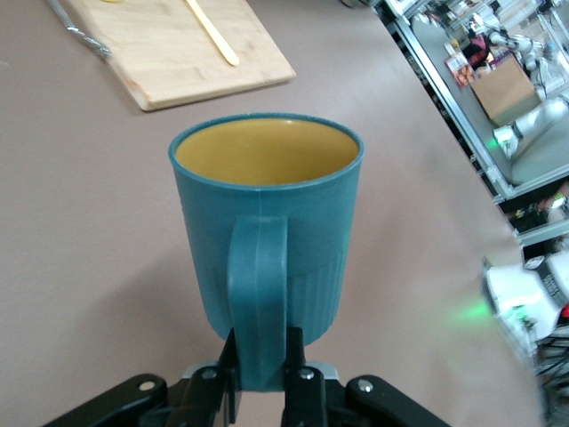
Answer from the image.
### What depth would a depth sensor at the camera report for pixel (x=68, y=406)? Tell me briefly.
Pixel (x=68, y=406) sits about 212mm away.

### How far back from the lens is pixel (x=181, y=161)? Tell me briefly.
Roughly 138mm.

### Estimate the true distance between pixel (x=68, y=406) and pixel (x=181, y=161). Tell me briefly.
Looks like 184mm.

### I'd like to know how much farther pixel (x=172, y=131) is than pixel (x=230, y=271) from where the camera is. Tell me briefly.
Approximately 261mm.

